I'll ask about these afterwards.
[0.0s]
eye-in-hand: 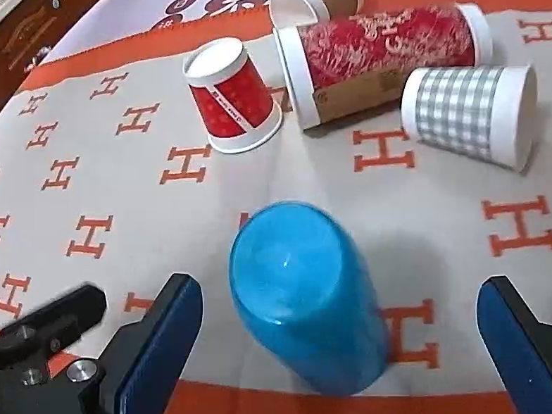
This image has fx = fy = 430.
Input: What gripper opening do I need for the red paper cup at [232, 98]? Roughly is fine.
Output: 0.06 meters
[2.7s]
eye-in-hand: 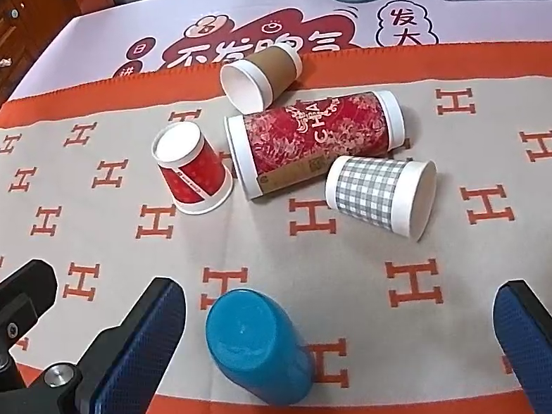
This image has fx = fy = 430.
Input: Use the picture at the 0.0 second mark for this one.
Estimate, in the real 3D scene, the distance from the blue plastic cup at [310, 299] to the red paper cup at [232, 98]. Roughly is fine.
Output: 0.22 meters
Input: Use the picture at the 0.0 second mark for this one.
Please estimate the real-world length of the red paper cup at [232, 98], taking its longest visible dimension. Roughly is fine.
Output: 0.10 meters
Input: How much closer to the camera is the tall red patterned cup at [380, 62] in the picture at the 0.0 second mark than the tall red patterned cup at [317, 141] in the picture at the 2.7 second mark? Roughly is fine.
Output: 0.09 meters
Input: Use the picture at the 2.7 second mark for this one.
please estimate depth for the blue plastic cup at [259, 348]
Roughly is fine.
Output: 0.26 meters
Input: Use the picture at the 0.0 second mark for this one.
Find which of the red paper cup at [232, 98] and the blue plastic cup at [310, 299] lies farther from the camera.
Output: the red paper cup
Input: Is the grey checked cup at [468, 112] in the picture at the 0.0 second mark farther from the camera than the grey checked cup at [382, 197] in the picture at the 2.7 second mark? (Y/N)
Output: N
